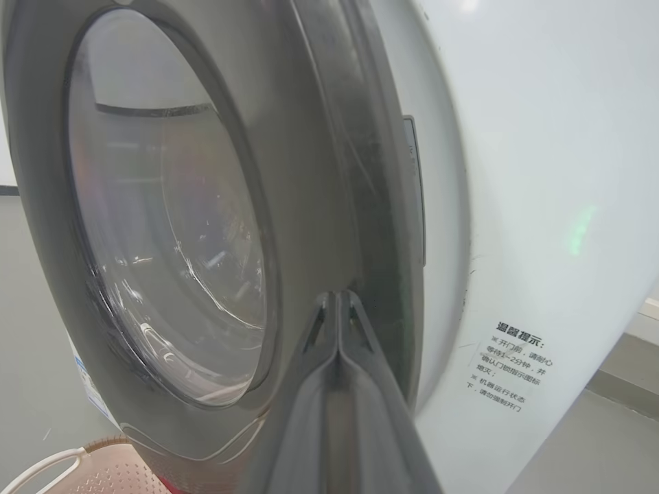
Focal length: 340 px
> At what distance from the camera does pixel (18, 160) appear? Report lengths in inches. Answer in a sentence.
Pixel (18, 160) has a depth from the camera of 11.1 in.
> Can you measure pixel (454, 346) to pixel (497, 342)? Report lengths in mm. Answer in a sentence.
From pixel (454, 346) to pixel (497, 342) it is 27 mm.
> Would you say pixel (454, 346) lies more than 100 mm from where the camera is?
yes
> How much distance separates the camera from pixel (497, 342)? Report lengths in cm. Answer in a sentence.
In this image, the depth of pixel (497, 342) is roughly 15.4 cm.
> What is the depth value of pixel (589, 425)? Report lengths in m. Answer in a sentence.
The camera is separated from pixel (589, 425) by 0.725 m.
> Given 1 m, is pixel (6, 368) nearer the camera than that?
yes
